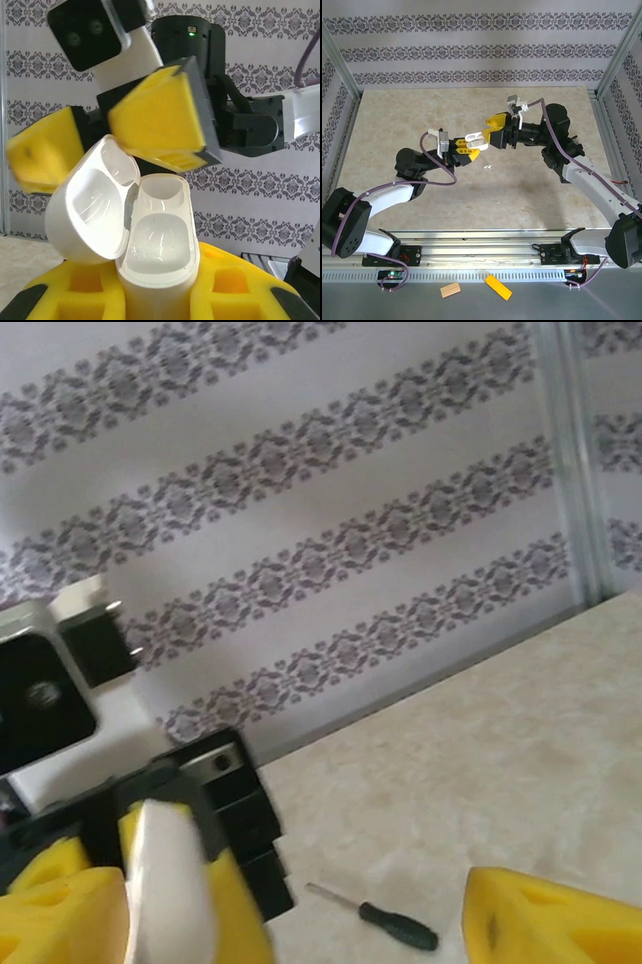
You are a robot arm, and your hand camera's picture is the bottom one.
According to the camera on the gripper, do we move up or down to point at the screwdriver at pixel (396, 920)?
Down.
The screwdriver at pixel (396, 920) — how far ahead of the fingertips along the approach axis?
Roughly 27.1 centimetres.
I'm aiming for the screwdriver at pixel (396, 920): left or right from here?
Hmm, right.
